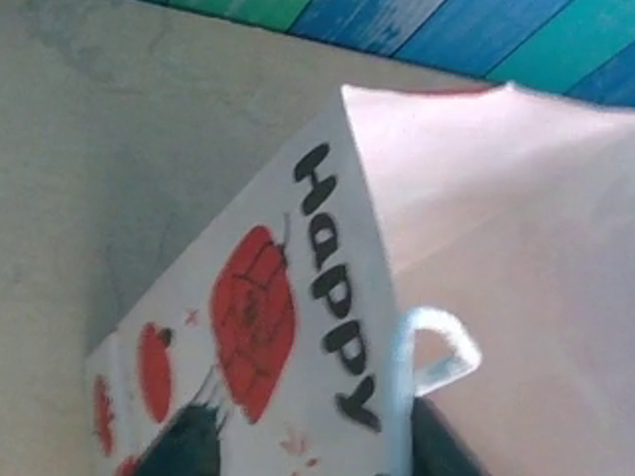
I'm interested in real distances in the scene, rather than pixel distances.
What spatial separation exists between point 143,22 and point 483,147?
1.047ft

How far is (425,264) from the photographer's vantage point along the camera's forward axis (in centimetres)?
32.1

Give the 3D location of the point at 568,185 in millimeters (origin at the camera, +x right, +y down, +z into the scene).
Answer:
(83, -18, 258)

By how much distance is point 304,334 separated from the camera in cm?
19.2

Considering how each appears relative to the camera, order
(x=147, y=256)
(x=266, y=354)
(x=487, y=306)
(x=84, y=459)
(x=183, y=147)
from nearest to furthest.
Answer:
(x=266, y=354) → (x=487, y=306) → (x=84, y=459) → (x=147, y=256) → (x=183, y=147)

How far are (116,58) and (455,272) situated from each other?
26.3 centimetres

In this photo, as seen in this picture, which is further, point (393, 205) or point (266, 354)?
point (393, 205)

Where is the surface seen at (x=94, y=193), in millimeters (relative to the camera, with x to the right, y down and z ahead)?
(-123, -25, 423)

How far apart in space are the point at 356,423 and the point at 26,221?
280 millimetres

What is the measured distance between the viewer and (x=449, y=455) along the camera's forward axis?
3.06 inches

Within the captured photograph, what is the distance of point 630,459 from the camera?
0.249 meters

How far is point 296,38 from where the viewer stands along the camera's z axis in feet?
1.795

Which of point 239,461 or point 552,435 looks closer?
point 239,461

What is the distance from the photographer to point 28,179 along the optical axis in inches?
15.99

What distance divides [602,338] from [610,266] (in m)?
0.024

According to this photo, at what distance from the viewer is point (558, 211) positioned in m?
0.264

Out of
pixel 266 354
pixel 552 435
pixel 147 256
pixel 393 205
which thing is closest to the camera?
pixel 266 354

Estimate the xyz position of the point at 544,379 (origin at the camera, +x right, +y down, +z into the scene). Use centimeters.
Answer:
(7.9, 4.9, 27.6)

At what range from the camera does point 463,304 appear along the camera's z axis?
1.006 ft

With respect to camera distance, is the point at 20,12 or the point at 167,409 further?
the point at 20,12

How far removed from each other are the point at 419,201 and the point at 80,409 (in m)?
0.213

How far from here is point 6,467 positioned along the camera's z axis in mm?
354

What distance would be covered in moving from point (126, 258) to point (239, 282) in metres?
0.207
